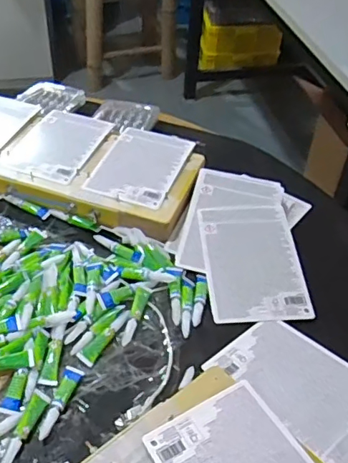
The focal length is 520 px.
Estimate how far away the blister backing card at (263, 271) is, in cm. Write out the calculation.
Edge pixels: (256, 205), (256, 321)
Physical span ≈ 14.7 cm
Span in the image = 321 − 205 = 116 px
Distance = focal length × physical span ÷ span in the image = 520 × 14.7 ÷ 116 = 65.9 cm
